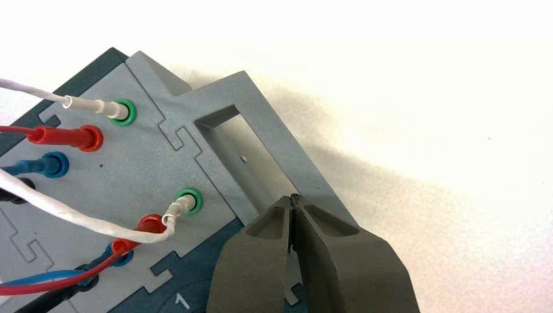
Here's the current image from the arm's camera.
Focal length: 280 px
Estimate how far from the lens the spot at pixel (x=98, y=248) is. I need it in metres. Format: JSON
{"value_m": 0.143}

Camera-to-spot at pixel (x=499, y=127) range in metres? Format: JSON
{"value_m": 0.212}

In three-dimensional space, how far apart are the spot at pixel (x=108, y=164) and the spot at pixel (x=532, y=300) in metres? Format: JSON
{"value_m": 0.315}

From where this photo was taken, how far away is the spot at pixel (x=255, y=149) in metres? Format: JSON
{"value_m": 0.211}

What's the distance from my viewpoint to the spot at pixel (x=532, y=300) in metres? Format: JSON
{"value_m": 0.216}

